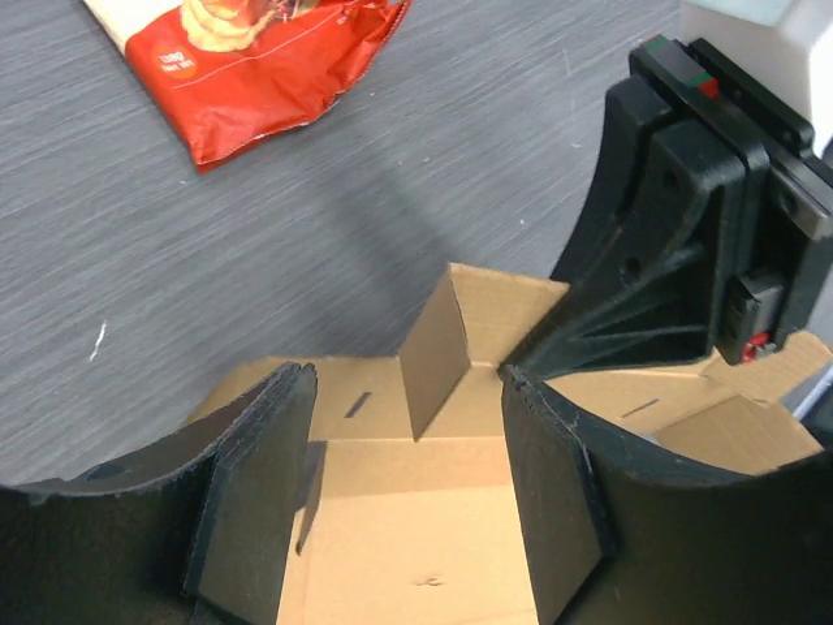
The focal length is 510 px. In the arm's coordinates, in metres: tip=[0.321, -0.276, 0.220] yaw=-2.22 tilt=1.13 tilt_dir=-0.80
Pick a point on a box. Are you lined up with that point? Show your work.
Box: pixel (406, 533)
Spot straight below the gripper: (353, 396)
Gap right in the picture ≈ 0.058 m
Gap up in the picture ≈ -0.076 m
Picture right, in the arm's axes = (cos(yaw), sin(yaw)) = (cos(-2.22), sin(-2.22)) = (-0.605, -0.797)
Picture up, in the arm's axes = (-sin(yaw), cos(yaw)) = (0.797, -0.605)
Move = gap right × picture right + gap up × picture up = 0.058 × (-0.605, -0.797) + (-0.076) × (0.797, -0.605) = (-0.096, 0.000) m
New position = tip + move = (0.321, -0.276) + (-0.096, 0.000) = (0.225, -0.276) m
Distance to move = √((-0.096)² + 0.000²) = 0.096 m
Lined up (within 0.02 m)? 0.096 ≥ 0.02, so no
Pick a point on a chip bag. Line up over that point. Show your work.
Chip bag: pixel (238, 72)
Spot straight below the gripper: (353, 396)
Gap right in the picture ≈ -0.064 m
Gap up in the picture ≈ 0.217 m
Picture right, in the arm's axes = (cos(yaw), sin(yaw)) = (cos(-2.22), sin(-2.22)) = (-0.605, -0.797)
Picture up, in the arm's axes = (-sin(yaw), cos(yaw)) = (0.797, -0.605)
Move = gap right × picture right + gap up × picture up = -0.064 × (-0.605, -0.797) + 0.217 × (0.797, -0.605) = (0.212, -0.080) m
New position = tip + move = (0.321, -0.276) + (0.212, -0.080) = (0.533, -0.356) m
Distance to move = √(0.212² + (-0.080)²) = 0.227 m
Lined up before the move (within 0.02 m)? 0.227 ≥ 0.02, so no
